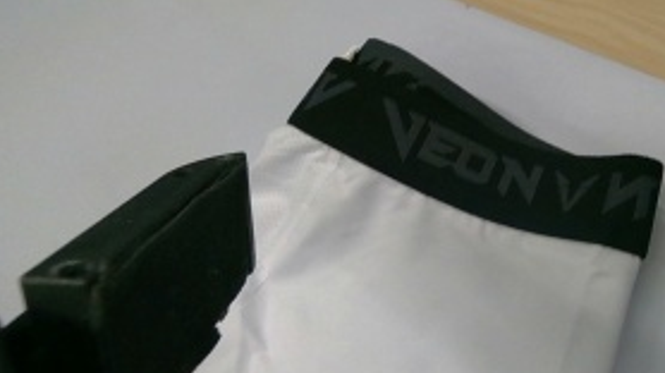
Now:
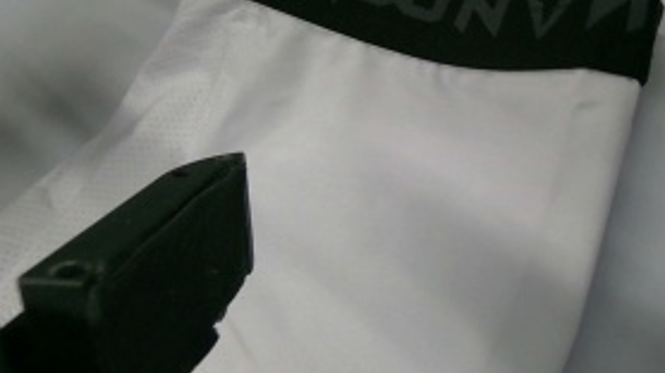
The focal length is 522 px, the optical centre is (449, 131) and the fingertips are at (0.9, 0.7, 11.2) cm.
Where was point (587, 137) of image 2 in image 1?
[599, 302]
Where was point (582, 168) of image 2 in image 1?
[593, 328]
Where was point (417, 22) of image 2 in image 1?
[468, 183]
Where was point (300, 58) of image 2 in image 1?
[371, 201]
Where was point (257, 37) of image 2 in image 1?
[336, 178]
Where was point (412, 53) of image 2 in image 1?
[463, 208]
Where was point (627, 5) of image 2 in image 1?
[634, 199]
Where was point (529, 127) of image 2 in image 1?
[554, 284]
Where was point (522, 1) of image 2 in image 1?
[552, 175]
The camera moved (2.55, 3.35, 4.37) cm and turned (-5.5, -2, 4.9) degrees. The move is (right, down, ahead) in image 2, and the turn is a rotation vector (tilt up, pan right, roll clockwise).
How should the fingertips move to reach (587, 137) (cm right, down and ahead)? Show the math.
Match in image 1: (599, 302)
Lens distortion: small
Corrected for the turn = (599, 302) rotated by (5.5, 2, -4.9) degrees = (627, 236)
Disparity in y = 236 - 137 = 99 px
Pixels from centre = 236 - 131 = 105 px
Depth = (focal length * move down - pixels from centre * move ahead) / disparity = (522 * 3.35 - 105 * 4.37) / 99 = (1748.7 - 458.85) / 99 = 1289.85 / 99 = 13.0 cm
Right of the camera = (x - centre x) * depth / focal length = (587 - 449) * 13.0 / 522 = 3.4 cm
Down from the camera = (y - centre y) * depth / focal length = (137 - 131) * 13.0 / 522 = 0.1 cm
Offset = (right, down, depth) - fingertips = (3.4, 0.1, 13.0) - (0.9, 0.7, 11.2) = (2.5, -0.6, 1.8) cm
Would the fingertips close on that exact spot? no
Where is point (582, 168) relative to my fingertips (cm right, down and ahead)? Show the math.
Match in image 1: (593, 328)
Lens distortion: small
Corrected for the turn = (593, 328) rotated by (5.5, 2, -4.9) degrees = (622, 261)
Disparity in y = 261 - 168 = 93 px
Pixels from centre = 261 - 131 = 130 px
Depth = (focal length * move down - pixels from centre * move ahead) / disparity = (522 * 3.35 - 130 * 4.37) / 93 = (1748.7 - 568.1) / 93 = 1180.6 / 93 = 12.7 cm
Right of the camera = (x - centre x) * depth / focal length = (582 - 449) * 12.7 / 522 = 3.2 cm
Down from the camera = (y - centre y) * depth / focal length = (168 - 131) * 12.7 / 522 = 0.9 cm
Offset = (right, down, depth) - fingertips = (3.2, 0.9, 12.7) - (0.9, 0.7, 11.2) = (2.3, 0.2, 1.5) cm
Would the fingertips close on that exact spot? maybe
